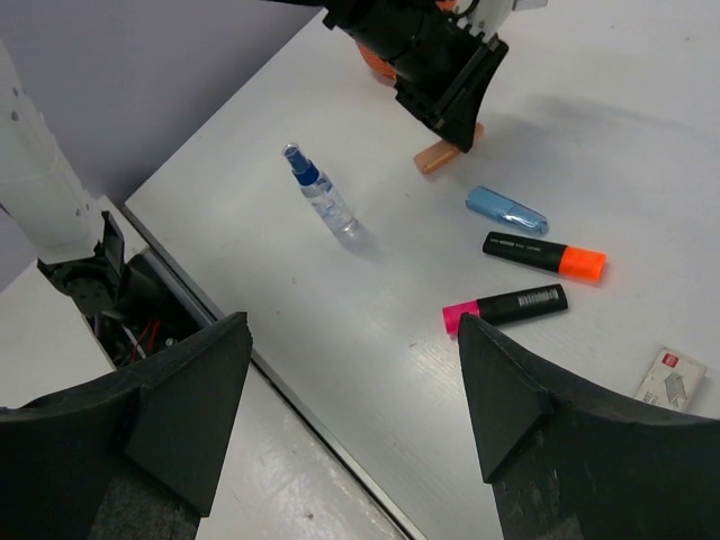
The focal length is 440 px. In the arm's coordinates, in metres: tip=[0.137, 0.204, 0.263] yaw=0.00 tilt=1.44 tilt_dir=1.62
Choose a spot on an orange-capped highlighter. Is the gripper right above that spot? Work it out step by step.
Orange-capped highlighter: pixel (564, 259)
Where the gripper would land: (484, 446)
Offset right in the picture ≈ 0.090 m
Offset up in the picture ≈ 0.144 m
Picture right, in the arm's axes = (cos(yaw), sin(yaw)) = (cos(0.00), sin(0.00)) = (1.000, 0.000)
Picture up, in the arm's axes = (-sin(yaw), cos(yaw)) = (0.000, 1.000)
Move = offset right · picture right + offset up · picture up = 0.090 · (1.000, 0.000) + 0.144 · (0.000, 1.000) = (0.090, 0.144) m
New position = tip + move = (0.137, 0.204) + (0.090, 0.144) = (0.227, 0.348) m
Length of the move = √(0.090² + 0.144²) = 0.170 m
Lined up (within 0.02 m)? 0.170 ≥ 0.02, so no
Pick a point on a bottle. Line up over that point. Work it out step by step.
Bottle: pixel (318, 190)
Where the gripper would land: (484, 446)
Offset right in the picture ≈ -0.119 m
Offset up in the picture ≈ 0.235 m
Picture right, in the arm's axes = (cos(yaw), sin(yaw)) = (cos(0.00), sin(0.00)) = (1.000, 0.000)
Picture up, in the arm's axes = (-sin(yaw), cos(yaw)) = (0.000, 1.000)
Move = offset right · picture right + offset up · picture up = -0.119 · (1.000, 0.000) + 0.235 · (0.000, 1.000) = (-0.119, 0.235) m
New position = tip + move = (0.137, 0.204) + (-0.119, 0.235) = (0.018, 0.439) m
Length of the move = √((-0.119)² + 0.235²) = 0.263 m
Lined up before moving (within 0.02 m)? 0.263 ≥ 0.02, so no
